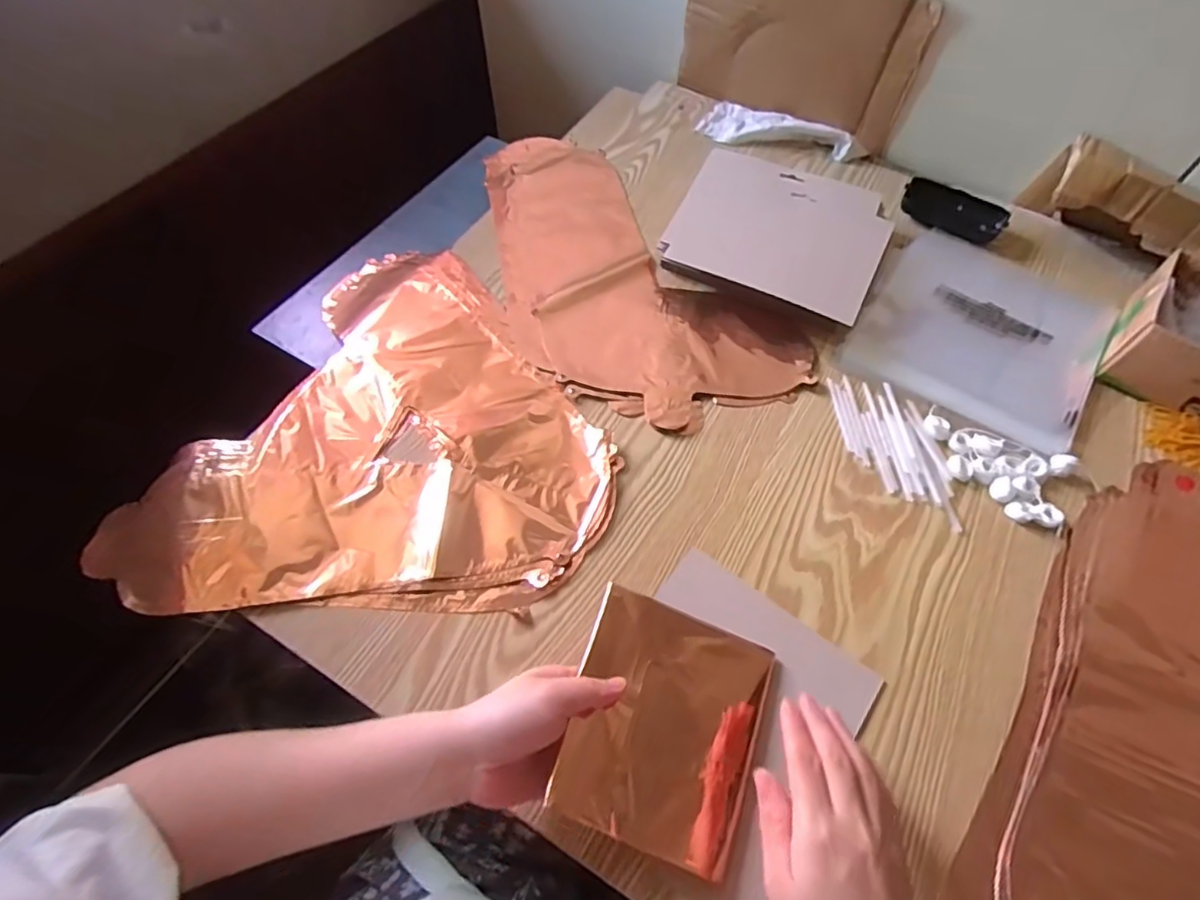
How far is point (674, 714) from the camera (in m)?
0.38
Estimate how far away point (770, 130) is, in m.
0.71
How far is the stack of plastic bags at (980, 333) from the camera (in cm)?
58.1
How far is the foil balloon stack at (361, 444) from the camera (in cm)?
52.0
